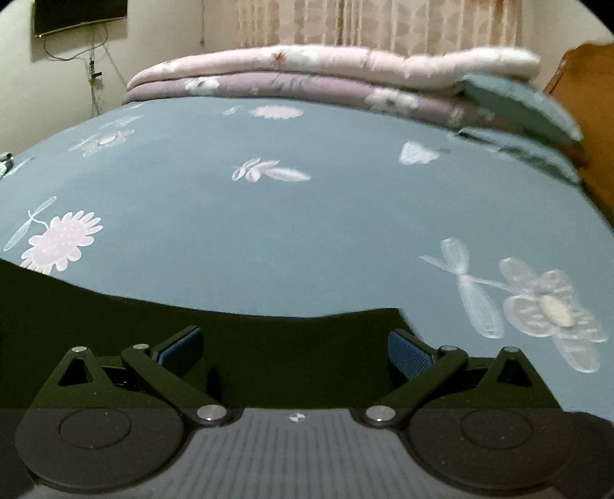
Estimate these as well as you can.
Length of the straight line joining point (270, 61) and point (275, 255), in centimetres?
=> 92.0 cm
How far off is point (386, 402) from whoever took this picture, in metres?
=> 0.062 m
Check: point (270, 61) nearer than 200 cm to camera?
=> yes
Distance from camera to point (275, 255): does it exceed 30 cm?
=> no
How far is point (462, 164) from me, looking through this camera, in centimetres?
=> 46.3 cm
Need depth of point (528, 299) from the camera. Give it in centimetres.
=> 21.5 cm
